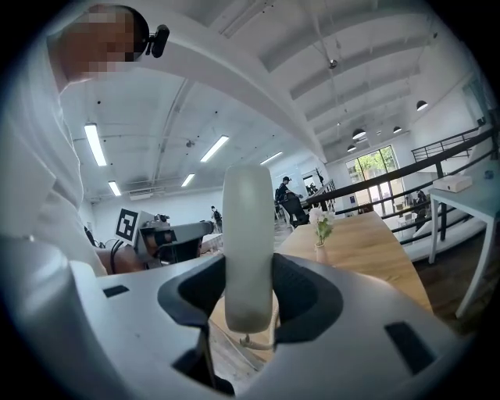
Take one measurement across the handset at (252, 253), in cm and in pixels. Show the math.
True size ≈ 4.2 cm
Edge pixels: (224, 253), (273, 253)
Size in pixels = 273 - 224 = 49 px
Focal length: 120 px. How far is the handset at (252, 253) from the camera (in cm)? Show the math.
Distance from the camera = focal length · true size / size in pixels = 120 · 4.2 / 49 = 10.3 cm
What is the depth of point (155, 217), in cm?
21.1
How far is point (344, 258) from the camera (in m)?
0.464
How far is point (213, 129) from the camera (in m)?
3.150
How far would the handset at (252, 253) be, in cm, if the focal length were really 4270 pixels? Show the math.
Distance from the camera = focal length · true size / size in pixels = 4270 · 4.2 / 49 = 366.0 cm
